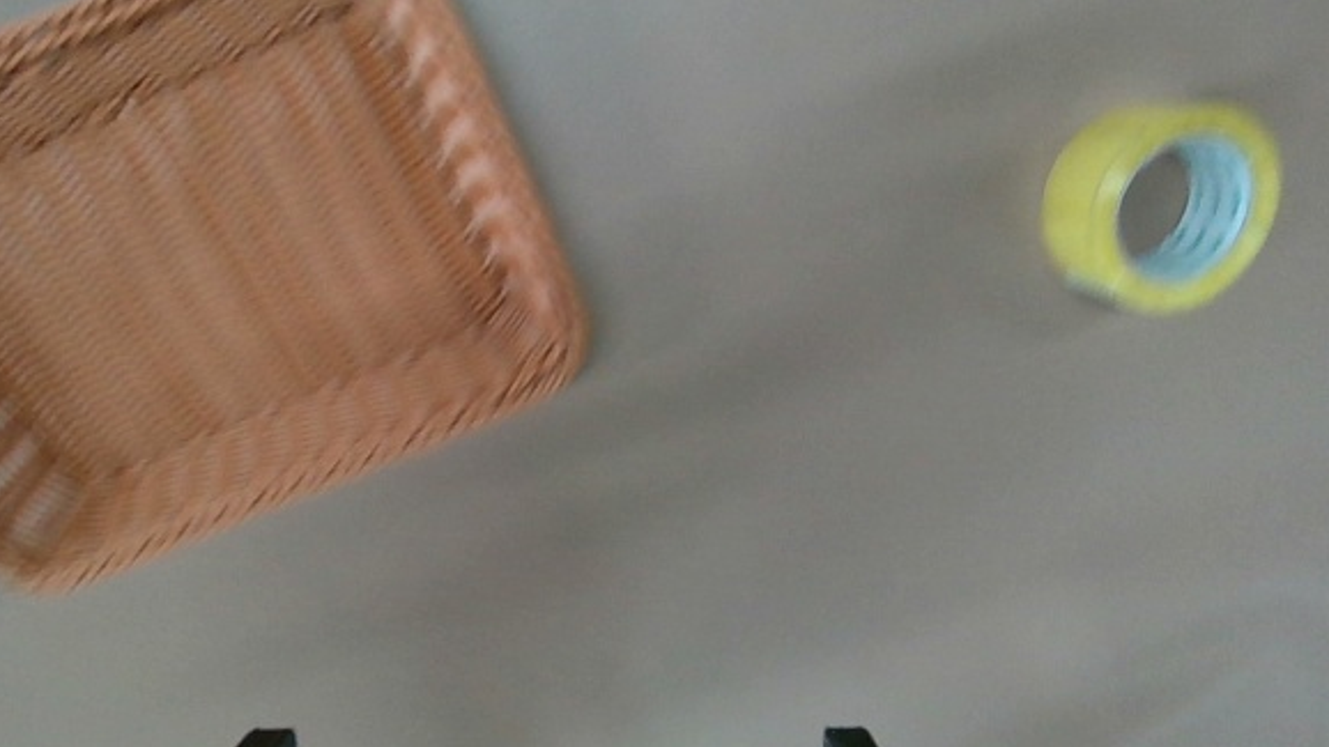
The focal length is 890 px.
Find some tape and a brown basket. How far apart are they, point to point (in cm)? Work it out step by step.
Tape: pixel (1226, 155), depth ~ 48.2 cm
Brown basket: pixel (214, 242), depth ~ 46.6 cm
Gap in the image plane ~ 54.7 cm
Depth gap = 48.2 - 46.6 = 1.6 cm
Total distance = sqrt(gap in the image plane**2 + depth gap**2) = sqrt(54.7**2 + 1.6**2) = 54.7 cm
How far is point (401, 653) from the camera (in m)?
0.569
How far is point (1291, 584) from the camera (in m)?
0.630
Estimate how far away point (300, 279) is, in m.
0.478
